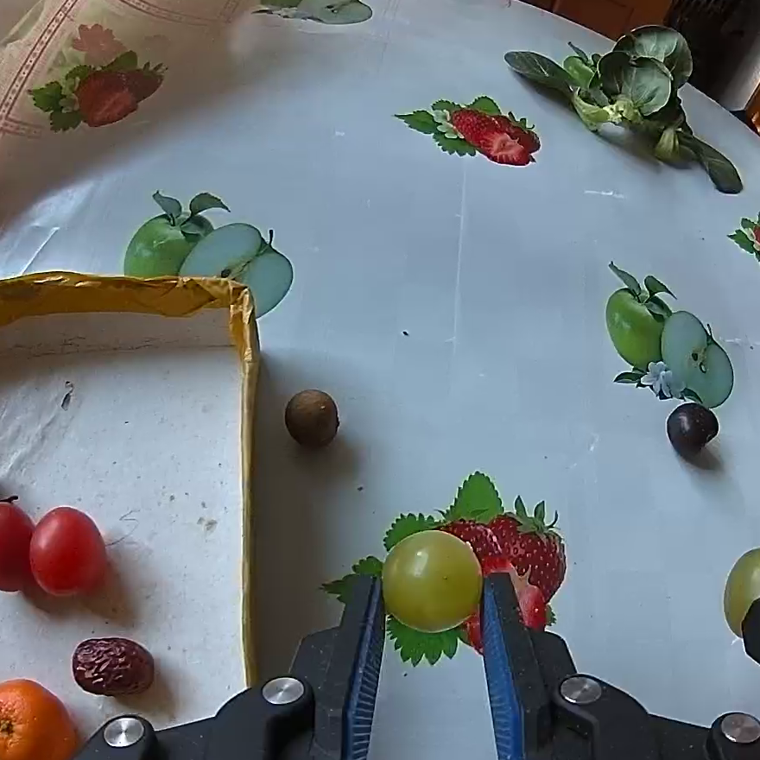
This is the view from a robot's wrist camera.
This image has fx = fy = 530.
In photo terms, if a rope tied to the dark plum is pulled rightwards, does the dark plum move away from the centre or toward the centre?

Away from the centre

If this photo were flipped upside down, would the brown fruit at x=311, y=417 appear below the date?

Yes

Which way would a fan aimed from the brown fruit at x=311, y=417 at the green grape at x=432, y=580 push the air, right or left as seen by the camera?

Right

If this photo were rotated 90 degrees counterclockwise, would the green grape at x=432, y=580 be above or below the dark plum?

Below

